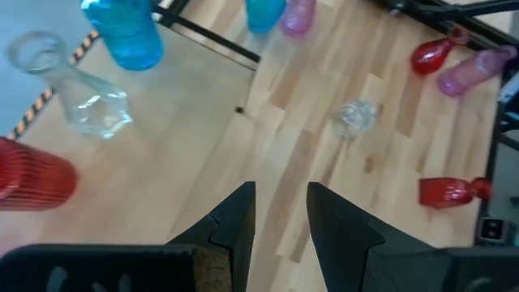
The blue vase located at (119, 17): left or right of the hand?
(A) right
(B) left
B
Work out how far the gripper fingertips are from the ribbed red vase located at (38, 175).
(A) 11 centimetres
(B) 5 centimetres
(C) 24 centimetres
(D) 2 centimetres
C
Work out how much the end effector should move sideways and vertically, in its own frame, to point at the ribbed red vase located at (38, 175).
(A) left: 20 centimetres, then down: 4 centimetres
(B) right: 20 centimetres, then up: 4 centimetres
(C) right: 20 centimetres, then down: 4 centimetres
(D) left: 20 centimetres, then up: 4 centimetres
A
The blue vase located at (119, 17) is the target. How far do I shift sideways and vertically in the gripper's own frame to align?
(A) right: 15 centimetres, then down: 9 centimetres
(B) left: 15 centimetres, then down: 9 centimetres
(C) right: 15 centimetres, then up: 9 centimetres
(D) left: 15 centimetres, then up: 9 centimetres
D
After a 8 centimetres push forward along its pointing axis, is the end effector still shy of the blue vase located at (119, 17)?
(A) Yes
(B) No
A
